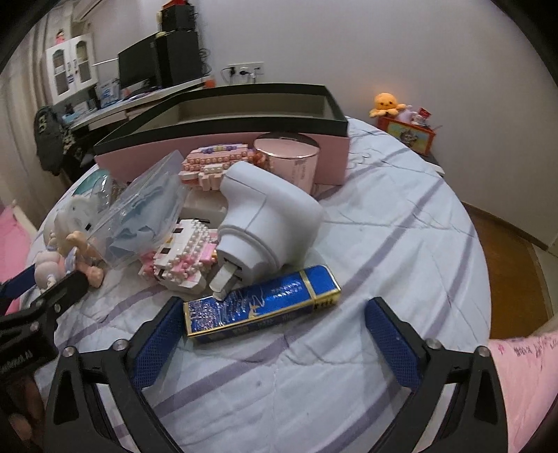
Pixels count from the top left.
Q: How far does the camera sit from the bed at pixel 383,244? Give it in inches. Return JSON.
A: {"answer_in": 5.2}
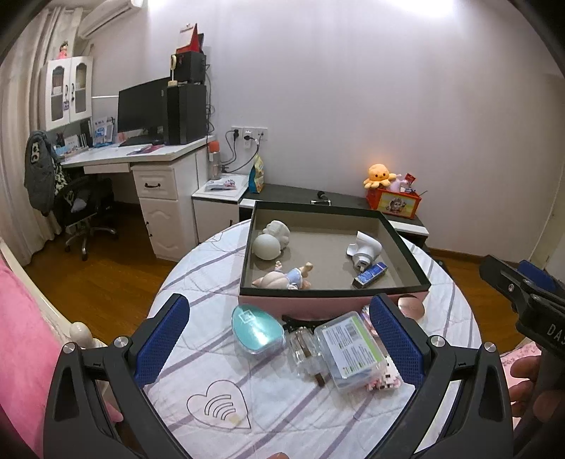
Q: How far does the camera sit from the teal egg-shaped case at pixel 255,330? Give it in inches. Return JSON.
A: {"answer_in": 8.9}
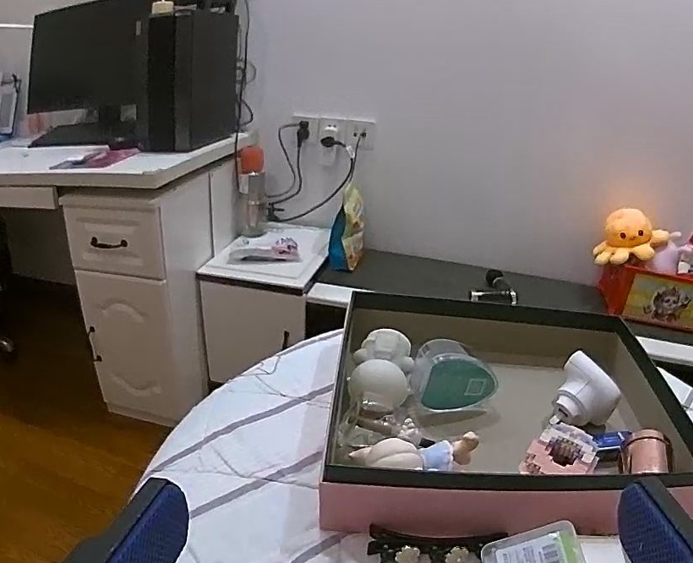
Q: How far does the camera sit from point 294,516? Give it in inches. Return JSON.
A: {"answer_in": 12.4}
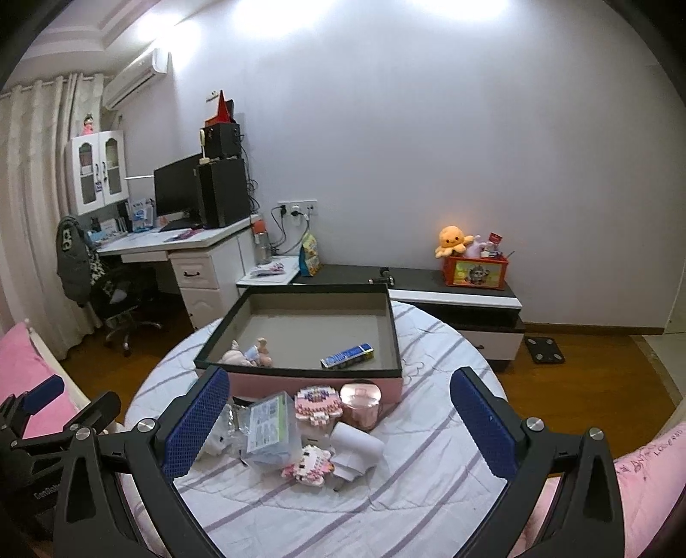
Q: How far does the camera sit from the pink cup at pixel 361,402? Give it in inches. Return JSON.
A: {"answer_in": 10.5}
